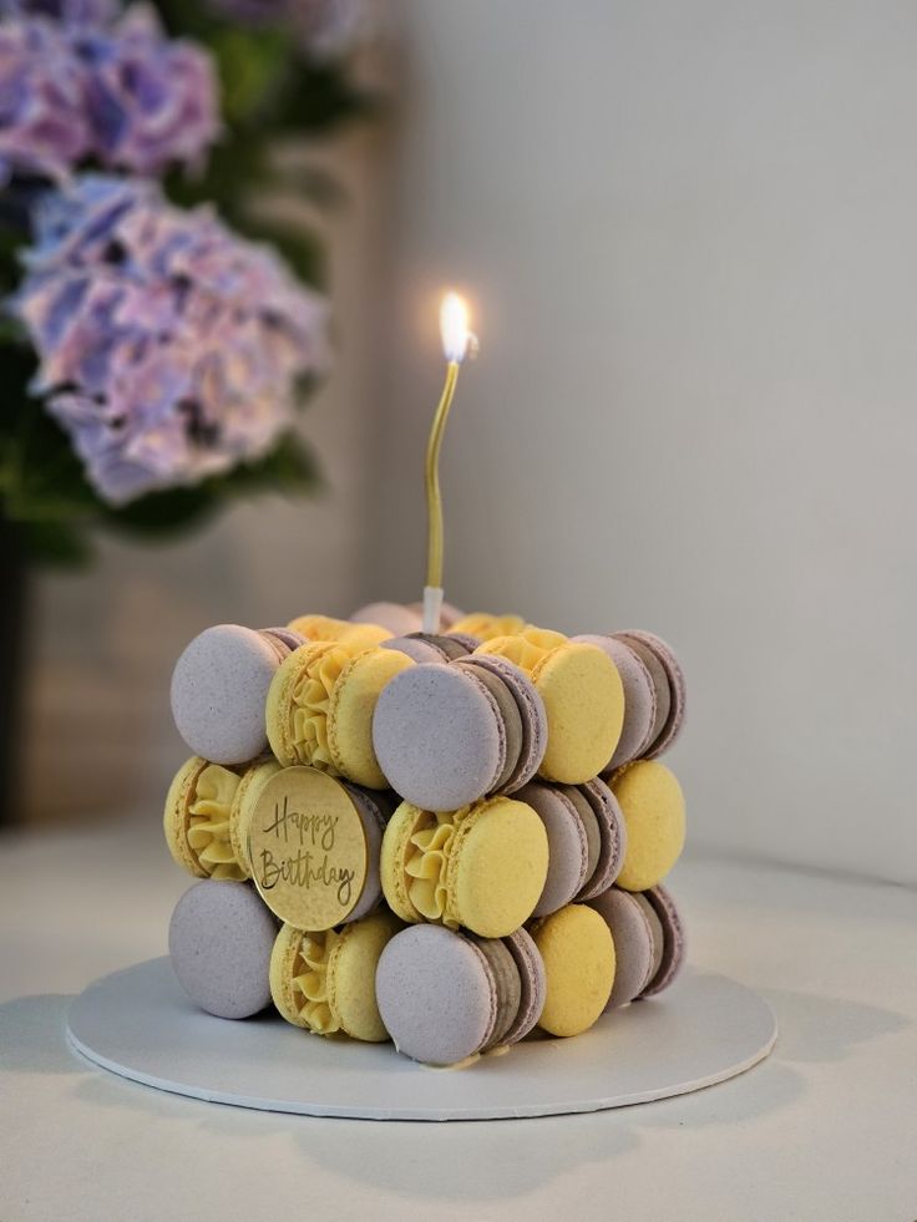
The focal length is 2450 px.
- Does the white cake board at pixel (x=401, y=1088) appear closer to the camera than the purple hydrangea at pixel (x=162, y=335) in this picture? Write 1 for yes and 0 for no.
- 1
- If I'm looking through this camera, how far away is the cube-shaped macaron cake at pixel (x=425, y=827)? A rough figure will do. Spell it out.
- Seventy-two centimetres
- From the macaron shell at pixel (x=223, y=948), how far is the purple hydrangea at pixel (x=162, y=335)? A rough figure will do. Spell it out.
- Thirty-five centimetres
- Which is the closer of the two, point (x=13, y=638) or the lavender macaron at pixel (x=459, y=731)?
- The lavender macaron at pixel (x=459, y=731)
- Please verify whether the lens is less than 30 centimetres from the yellow macaron at pixel (x=466, y=865). Write 1 for yes and 0 for no.
- 0
- I'm trying to figure out if point (x=76, y=203) or the macaron shell at pixel (x=223, y=948) is closer to the camera. Which?
- The macaron shell at pixel (x=223, y=948)
- Judging from the image, how far is the cube-shaped macaron cake at pixel (x=425, y=827) from the white cake board at pixel (x=401, y=1088)? A rough figure will do. Spell it out.
- Eight centimetres
